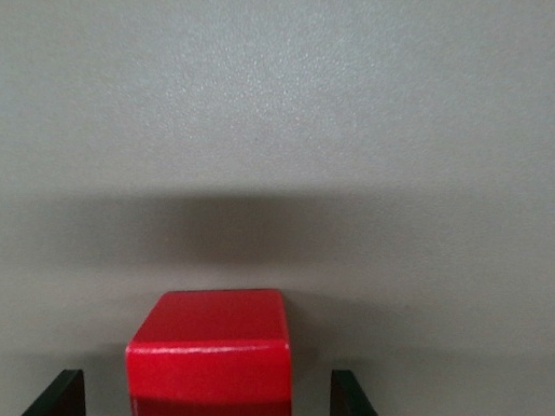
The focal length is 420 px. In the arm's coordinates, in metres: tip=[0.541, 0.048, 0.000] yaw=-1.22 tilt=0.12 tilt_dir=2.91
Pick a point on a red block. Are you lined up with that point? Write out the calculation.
Red block: at (208, 366)
Spot straight below the gripper: (208, 379)
Offset right in the image ≈ 0.007 m
Offset up in the image ≈ 0.031 m
Image right, in the arm's axes = (cos(yaw), sin(yaw)) = (cos(-1.22), sin(-1.22)) = (0.344, -0.939)
Image up, in the arm's axes = (-sin(yaw), cos(yaw)) = (0.939, 0.344)
Move = offset right × image right + offset up × image up = 0.007 × (0.344, -0.939) + 0.031 × (0.939, 0.344) = (0.032, 0.004) m
Goal = tip + move = (0.541, 0.048) + (0.032, 0.004) = (0.573, 0.052) m
Length of the move = √(0.032² + 0.004²) = 0.032 m
Lined up (within 0.02 m)? 0.032 ≥ 0.02, so no
